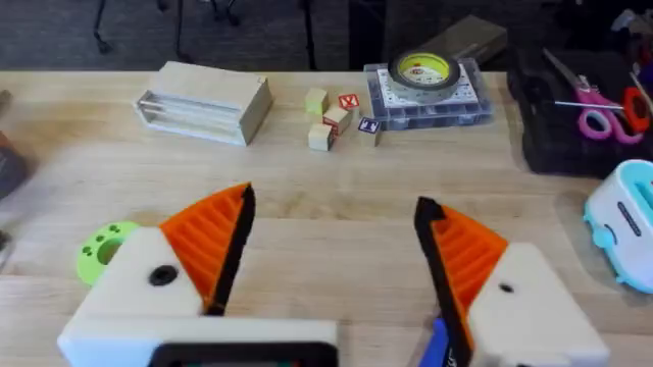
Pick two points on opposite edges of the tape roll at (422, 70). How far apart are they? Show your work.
Actual size ~ 11.0 cm
Edges: (391, 60), (456, 83)
Size in the image = sqrt((456 - 391)**2 + (83 - 60)**2) = 69 px
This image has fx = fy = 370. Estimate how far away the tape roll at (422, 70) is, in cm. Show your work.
Depth = focal length * actual size / size in the image = 370 * 11.0 / 69 = 59.0 cm
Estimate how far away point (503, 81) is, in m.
0.66
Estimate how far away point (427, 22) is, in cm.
235.3
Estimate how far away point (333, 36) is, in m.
2.32
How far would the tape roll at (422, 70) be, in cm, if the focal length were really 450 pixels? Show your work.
Depth = focal length * actual size / size in the image = 450 * 11.0 / 69 = 71.7 cm
